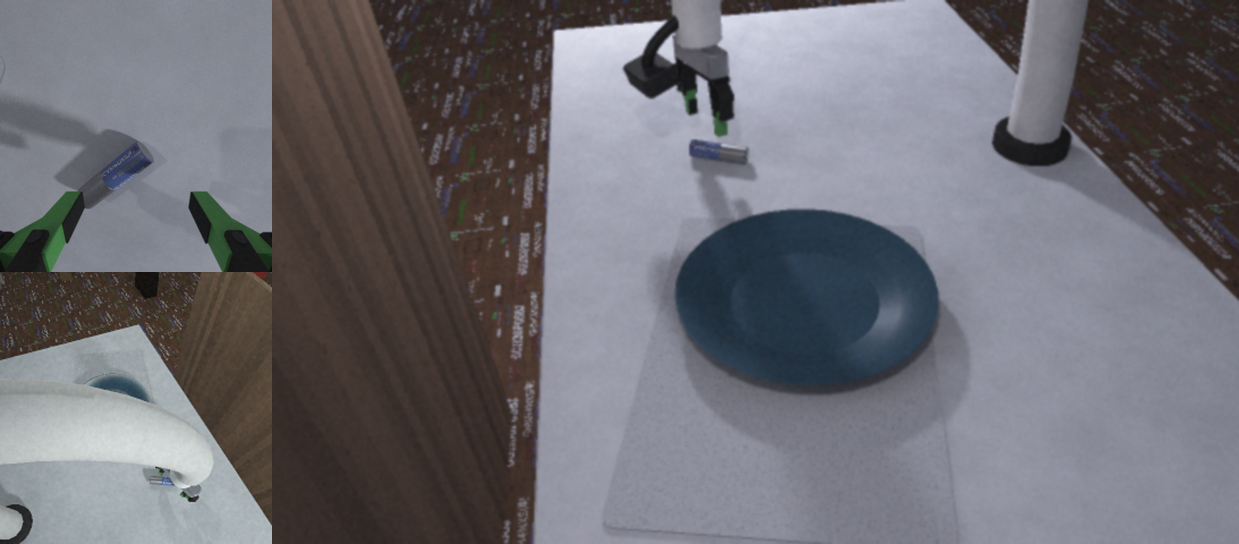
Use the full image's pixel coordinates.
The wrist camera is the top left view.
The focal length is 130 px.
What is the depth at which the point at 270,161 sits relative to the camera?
0.339ft

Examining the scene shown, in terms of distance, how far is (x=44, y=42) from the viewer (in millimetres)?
95

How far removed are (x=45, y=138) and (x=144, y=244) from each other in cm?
15.0

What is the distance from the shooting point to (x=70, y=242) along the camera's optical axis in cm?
14.8

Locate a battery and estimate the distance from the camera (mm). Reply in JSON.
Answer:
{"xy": [116, 173], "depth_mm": 95}

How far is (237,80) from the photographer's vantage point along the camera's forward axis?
0.296 ft

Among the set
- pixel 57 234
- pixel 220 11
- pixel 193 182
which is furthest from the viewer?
pixel 193 182

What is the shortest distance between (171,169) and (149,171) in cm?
2.0

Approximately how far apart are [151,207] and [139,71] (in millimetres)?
123

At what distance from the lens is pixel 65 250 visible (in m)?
0.152

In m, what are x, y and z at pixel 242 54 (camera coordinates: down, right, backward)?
(-0.055, 0.072, -0.086)

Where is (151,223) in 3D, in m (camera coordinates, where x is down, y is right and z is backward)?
(0.089, 0.016, -0.130)

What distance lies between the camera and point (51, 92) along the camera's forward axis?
10.4cm

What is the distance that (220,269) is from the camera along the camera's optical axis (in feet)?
0.456

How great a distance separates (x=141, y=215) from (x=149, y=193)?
27 millimetres

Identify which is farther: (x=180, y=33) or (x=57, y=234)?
(x=180, y=33)

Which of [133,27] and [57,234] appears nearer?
[57,234]

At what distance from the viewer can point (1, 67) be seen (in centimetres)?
10.1
